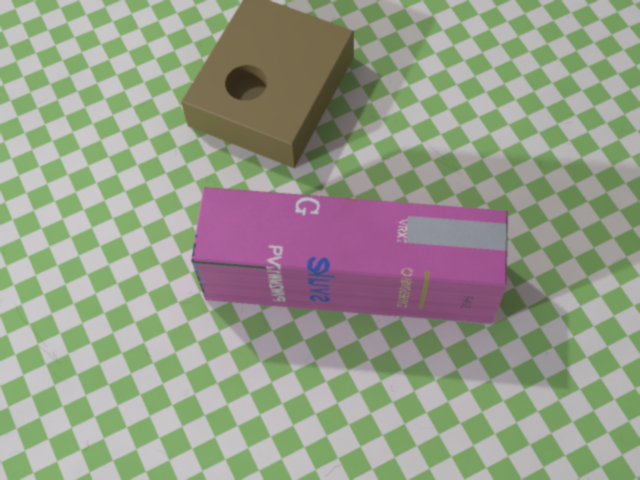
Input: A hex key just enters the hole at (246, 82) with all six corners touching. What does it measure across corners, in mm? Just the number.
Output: 18
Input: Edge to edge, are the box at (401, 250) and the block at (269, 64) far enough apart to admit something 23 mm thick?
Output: Yes.
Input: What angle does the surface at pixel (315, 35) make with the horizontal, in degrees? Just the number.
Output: 0
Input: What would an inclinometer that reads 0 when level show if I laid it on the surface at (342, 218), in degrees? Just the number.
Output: 0
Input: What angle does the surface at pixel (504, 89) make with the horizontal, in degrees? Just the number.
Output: 0
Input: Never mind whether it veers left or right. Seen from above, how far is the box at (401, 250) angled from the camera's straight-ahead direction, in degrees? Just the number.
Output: 82
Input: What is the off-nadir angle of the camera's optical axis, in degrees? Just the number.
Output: 25
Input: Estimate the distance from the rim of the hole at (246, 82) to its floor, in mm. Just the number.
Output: 10
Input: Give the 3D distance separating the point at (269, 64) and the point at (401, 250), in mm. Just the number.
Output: 114
